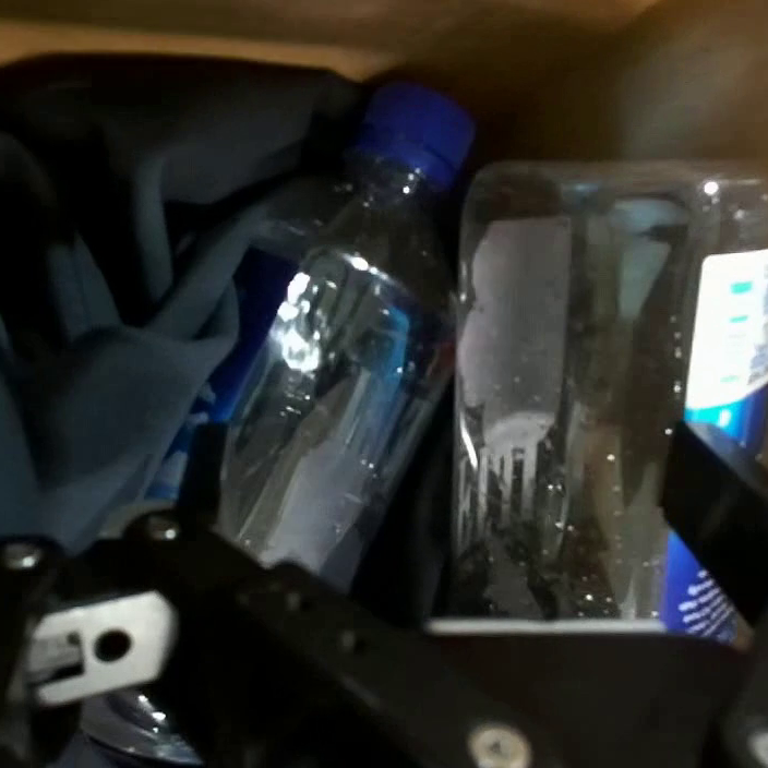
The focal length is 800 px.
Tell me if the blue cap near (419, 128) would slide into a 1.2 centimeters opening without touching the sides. No
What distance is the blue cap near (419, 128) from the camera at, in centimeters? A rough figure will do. It's 20 centimeters away.
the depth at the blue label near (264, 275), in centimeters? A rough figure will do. I'd say 18 centimeters.
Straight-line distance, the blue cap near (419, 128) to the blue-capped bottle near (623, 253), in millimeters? Roughly 69 millimeters.
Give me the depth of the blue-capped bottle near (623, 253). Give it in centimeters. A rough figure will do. Somewhere near 15 centimeters.
